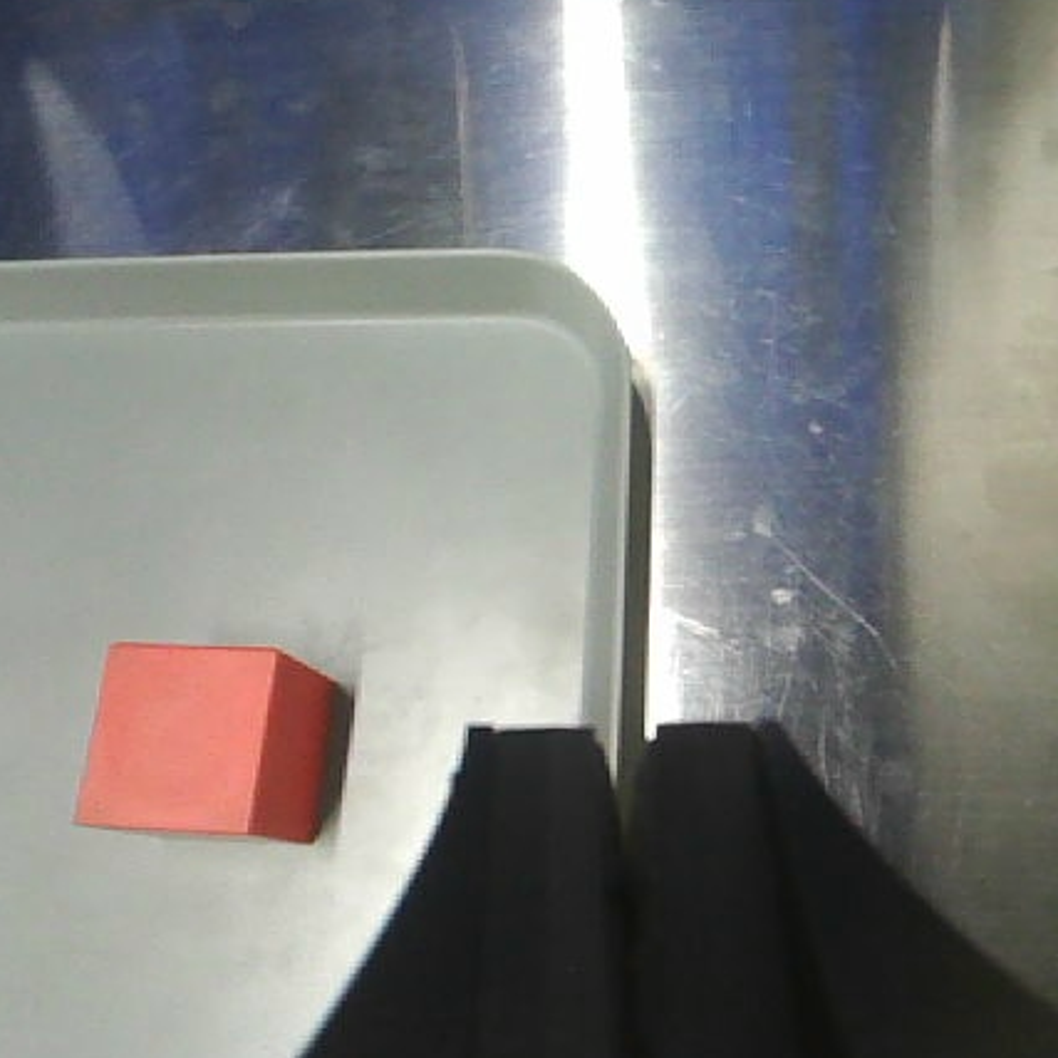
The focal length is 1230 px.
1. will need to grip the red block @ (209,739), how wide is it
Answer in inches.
About 1.8 in across.
